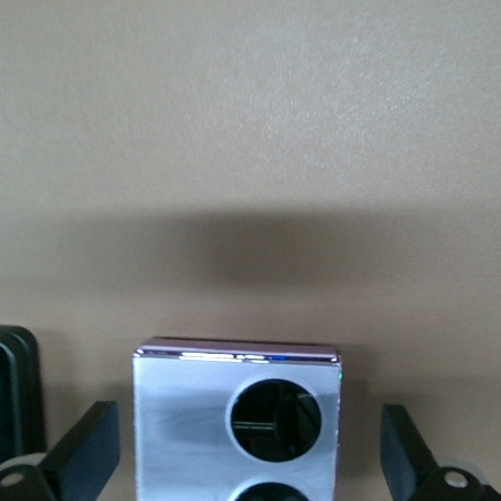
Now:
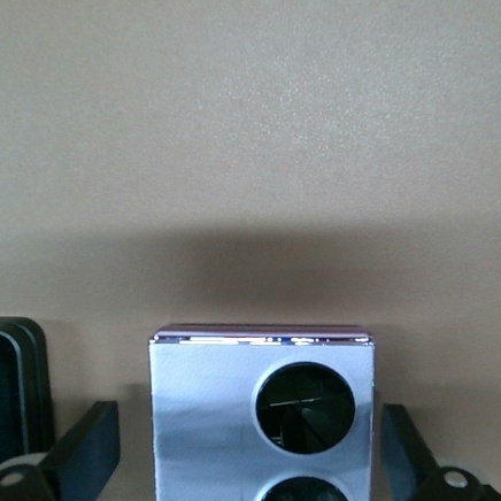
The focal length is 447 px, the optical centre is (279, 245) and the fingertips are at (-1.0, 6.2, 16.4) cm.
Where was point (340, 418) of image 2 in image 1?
[308, 431]
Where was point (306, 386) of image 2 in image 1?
[279, 399]
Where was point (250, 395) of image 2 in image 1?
[225, 407]
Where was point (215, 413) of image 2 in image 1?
[193, 422]
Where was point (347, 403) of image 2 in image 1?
[315, 417]
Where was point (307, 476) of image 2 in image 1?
[276, 482]
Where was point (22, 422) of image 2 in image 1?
[15, 423]
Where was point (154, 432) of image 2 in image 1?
[136, 438]
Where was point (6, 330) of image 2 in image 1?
[1, 339]
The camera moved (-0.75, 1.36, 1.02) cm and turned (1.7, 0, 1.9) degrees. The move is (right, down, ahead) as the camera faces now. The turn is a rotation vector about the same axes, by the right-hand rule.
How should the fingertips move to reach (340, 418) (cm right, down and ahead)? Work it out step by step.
Same point in image 1: (308, 431)
Lens distortion: small
With the camera's turn undone = (308, 431) rotated by (-1.7, 0, -1.9) degrees = (315, 446)
Shift in y = 446 - 418 = 28 px
Pixels from centre = 446 - 245 = 201 px
Depth = (focal length * move down - pixels from centre * move ahead) / shift = (447 * 1.36 - 201 * 1.02) / 28 = (607.92 - 205.02) / 28 = 402.9 / 28 = 14.4 cm
Right of the camera = (x - centre x) * depth / focal length = (340 - 279) * 14.4 / 447 = 2.0 cm
Down from the camera = (y - centre y) * depth / focal length = (418 - 245) * 14.4 / 447 = 5.6 cm
From the fingertips = (right, down, depth) - fingertips = (2.0, 5.6, 14.4) - (-1.0, 6.2, 16.4) = (3.0, -0.6, -2.0) cm
Would closing now pinch that exact spot? maybe
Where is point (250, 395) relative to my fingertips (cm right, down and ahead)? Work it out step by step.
Same point in image 1: (225, 407)
Lens distortion: small
With the camera's turn undone = (225, 407) rotated by (-1.7, 0, -1.9) degrees = (230, 424)
Shift in y = 424 - 395 = 29 px
Pixels from centre = 424 - 245 = 179 px
Depth = (focal length * move down - pixels from centre * move ahead) / shift = (447 * 1.36 - 179 * 1.02) / 29 = (607.92 - 182.58) / 29 = 425.34 / 29 = 14.7 cm
Right of the camera = (x - centre x) * depth / focal length = (250 - 279) * 14.7 / 447 = -1.0 cm
Down from the camera = (y - centre y) * depth / focal length = (395 - 245) * 14.7 / 447 = 4.9 cm
From the fingertips = (right, down, depth) - fingertips = (-1.0, 4.9, 14.7) - (-1.0, 6.2, 16.4) = (0.0, -1.3, -1.7) cm
Would closing now pinch that exact spot? maybe
